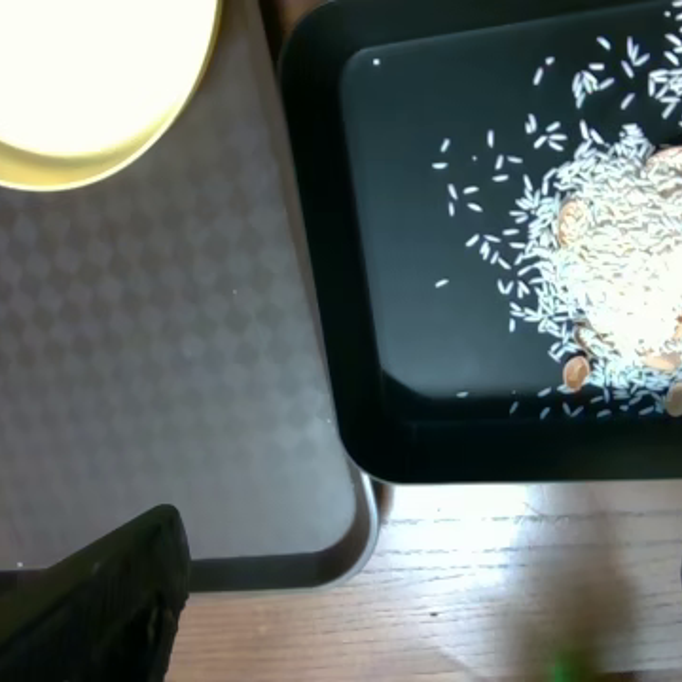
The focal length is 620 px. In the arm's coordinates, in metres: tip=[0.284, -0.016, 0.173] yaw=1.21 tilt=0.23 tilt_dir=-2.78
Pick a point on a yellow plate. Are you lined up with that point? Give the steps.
Yellow plate: pixel (36, 86)
Where the gripper would land: (494, 312)
Offset right in the picture ≈ -0.211 m
Offset up in the picture ≈ 0.098 m
Picture right, in the arm's axes = (cos(yaw), sin(yaw)) = (cos(1.21), sin(1.21)) = (0.353, 0.936)
Picture up, in the arm's axes = (-sin(yaw), cos(yaw)) = (-0.936, 0.353)
Move = offset right * picture right + offset up * picture up = -0.211 * (0.353, 0.936) + 0.098 * (-0.936, 0.353) = (-0.166, -0.163) m
New position = tip + move = (0.284, -0.016) + (-0.166, -0.163) = (0.118, -0.179) m
Distance to move = sqrt((-0.166)^2 + (-0.163)^2) = 0.233 m
Lined up (within 0.02 m)? 0.233 >= 0.02, so no
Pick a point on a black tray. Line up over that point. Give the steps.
Black tray: pixel (406, 72)
Where the gripper would land: (494, 312)
Offset right in the picture ≈ -0.038 m
Offset up in the picture ≈ 0.099 m
Picture right, in the arm's axes = (cos(yaw), sin(yaw)) = (cos(1.21), sin(1.21)) = (0.353, 0.936)
Picture up, in the arm's axes = (-sin(yaw), cos(yaw)) = (-0.936, 0.353)
Move = offset right * picture right + offset up * picture up = -0.038 * (0.353, 0.936) + 0.099 * (-0.936, 0.353) = (-0.106, -0.001) m
New position = tip + move = (0.284, -0.016) + (-0.106, -0.001) = (0.178, -0.017) m
Distance to move = sqrt((-0.106)^2 + (-0.001)^2) = 0.106 m
Lined up before the move (within 0.02 m)? 0.106 >= 0.02, so no
